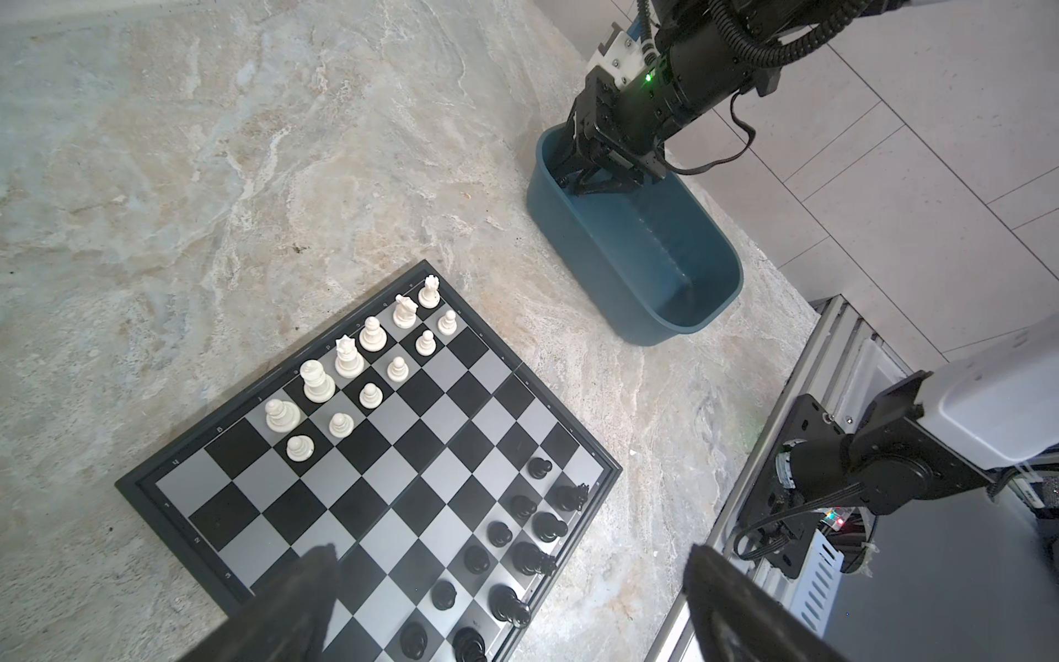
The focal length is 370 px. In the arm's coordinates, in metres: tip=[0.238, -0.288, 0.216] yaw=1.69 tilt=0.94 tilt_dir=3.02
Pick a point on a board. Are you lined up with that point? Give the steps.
Board: at (401, 486)
Going straight down, the gripper lands at: (422, 549)
Offset right in the image: about -0.019 m
Offset up in the image: about 0.037 m
Image right, in the arm's axes = (cos(yaw), sin(yaw)) = (cos(1.69), sin(1.69)) = (-0.119, 0.993)
Image up, in the arm's axes = (-sin(yaw), cos(yaw)) = (-0.993, -0.119)
Move = offset right * image right + offset up * image up = -0.019 * (-0.119, 0.993) + 0.037 * (-0.993, -0.119) = (-0.034, -0.023) m
Goal = tip + move = (0.238, -0.288) + (-0.034, -0.023) = (0.204, -0.311) m
Length of the move = sqrt((-0.034)^2 + (-0.023)^2) = 0.041 m
Lined up (within 0.02 m)? 0.041 >= 0.02, so no
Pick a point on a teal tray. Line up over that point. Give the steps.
Teal tray: at (602, 288)
Going straight down, the gripper lands at: (422, 549)
Offset right in the image: about 0.164 m
Offset up in the image: about 0.226 m
Image right, in the arm's axes = (cos(yaw), sin(yaw)) = (cos(1.69), sin(1.69)) = (-0.119, 0.993)
Image up, in the arm's axes = (-sin(yaw), cos(yaw)) = (-0.993, -0.119)
Move = offset right * image right + offset up * image up = 0.164 * (-0.119, 0.993) + 0.226 * (-0.993, -0.119) = (-0.244, 0.136) m
Goal = tip + move = (0.238, -0.288) + (-0.244, 0.136) = (-0.006, -0.152) m
Length of the move = sqrt((-0.244)^2 + 0.136^2) = 0.279 m
Already lined up (within 0.02 m)? 0.279 >= 0.02, so no
